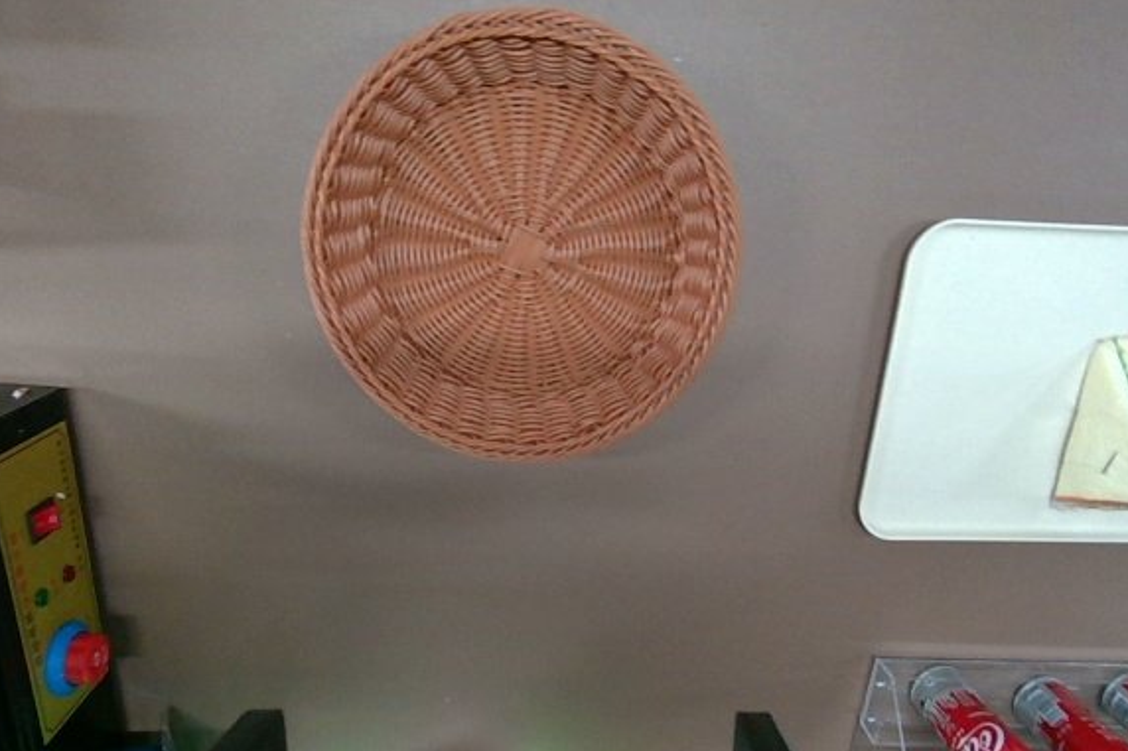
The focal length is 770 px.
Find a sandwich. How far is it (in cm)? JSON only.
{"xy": [1117, 428], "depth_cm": 59.2}
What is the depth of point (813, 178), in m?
0.56
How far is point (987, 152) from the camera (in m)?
0.56
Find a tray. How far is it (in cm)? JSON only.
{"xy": [961, 391], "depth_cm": 62.4}
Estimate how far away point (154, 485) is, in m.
0.62
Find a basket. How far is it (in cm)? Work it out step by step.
Pixel: (361, 332)
Edge pixels: (302, 233), (738, 233)
Apparent size = 738 - 302 = 436 px
Physical size ≈ 28.9 cm
Depth = focal length * physical size / apparent size = 770 * 28.9 / 436 = 51.0 cm
